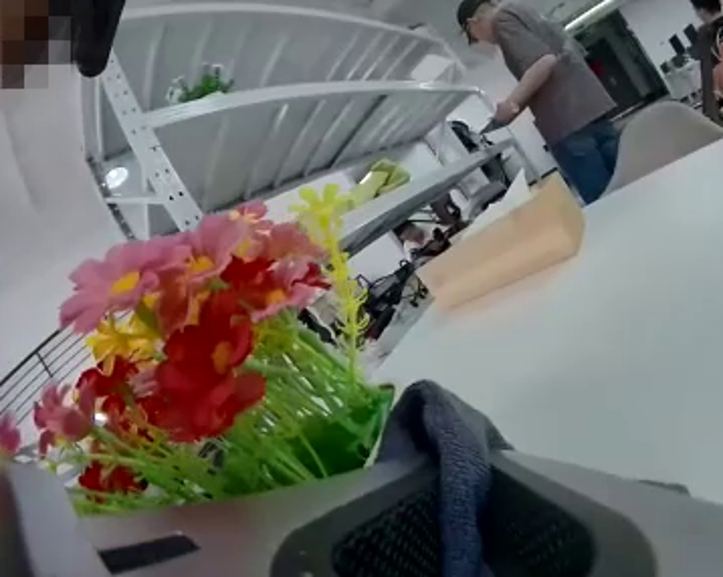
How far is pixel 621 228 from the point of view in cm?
24.6

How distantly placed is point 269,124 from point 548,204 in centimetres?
93.8

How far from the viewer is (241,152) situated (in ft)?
3.252

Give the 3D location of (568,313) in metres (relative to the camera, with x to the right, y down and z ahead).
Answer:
(0.169, 0.021, 0.211)

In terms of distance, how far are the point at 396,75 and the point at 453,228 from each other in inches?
50.51

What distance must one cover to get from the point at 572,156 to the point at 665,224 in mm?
1292

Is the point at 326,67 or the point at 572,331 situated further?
the point at 326,67

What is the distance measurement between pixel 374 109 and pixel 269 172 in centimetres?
51.5

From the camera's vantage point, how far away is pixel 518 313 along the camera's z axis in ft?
0.920

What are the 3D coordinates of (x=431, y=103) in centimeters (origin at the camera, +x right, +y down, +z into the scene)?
(32.9, -104.3, 155.2)

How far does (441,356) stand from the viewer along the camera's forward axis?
0.346 metres

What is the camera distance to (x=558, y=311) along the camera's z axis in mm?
226

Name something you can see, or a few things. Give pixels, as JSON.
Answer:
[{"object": "dark blue-grey cloth", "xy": [447, 543]}, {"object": "flowers", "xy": [200, 350]}]

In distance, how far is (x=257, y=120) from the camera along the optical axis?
2.896 feet

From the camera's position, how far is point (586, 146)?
1064mm

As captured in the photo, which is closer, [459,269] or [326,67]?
[459,269]

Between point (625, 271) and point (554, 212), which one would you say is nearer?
point (625, 271)

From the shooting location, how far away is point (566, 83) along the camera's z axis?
3.312ft
